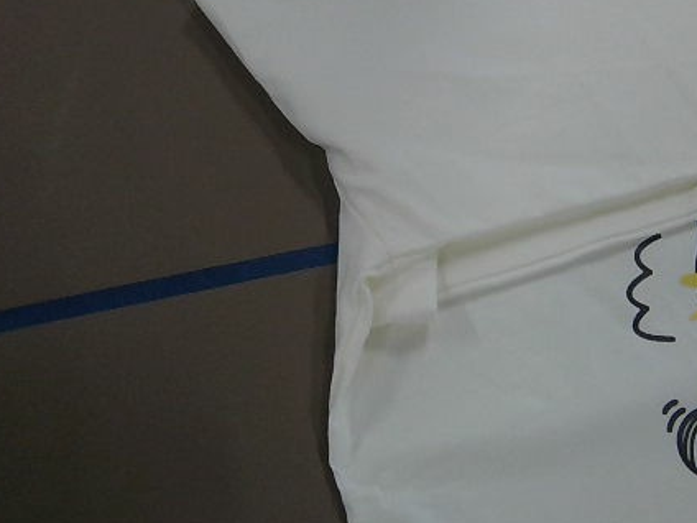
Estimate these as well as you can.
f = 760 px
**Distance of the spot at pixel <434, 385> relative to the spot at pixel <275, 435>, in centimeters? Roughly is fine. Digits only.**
7

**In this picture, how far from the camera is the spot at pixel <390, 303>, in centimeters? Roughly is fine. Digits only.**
33

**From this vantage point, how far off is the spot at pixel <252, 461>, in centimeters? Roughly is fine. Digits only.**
32

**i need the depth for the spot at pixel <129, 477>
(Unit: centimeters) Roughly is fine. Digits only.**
32

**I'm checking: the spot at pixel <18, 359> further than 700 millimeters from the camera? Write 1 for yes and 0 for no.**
0

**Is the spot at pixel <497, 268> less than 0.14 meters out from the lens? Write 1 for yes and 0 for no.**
0

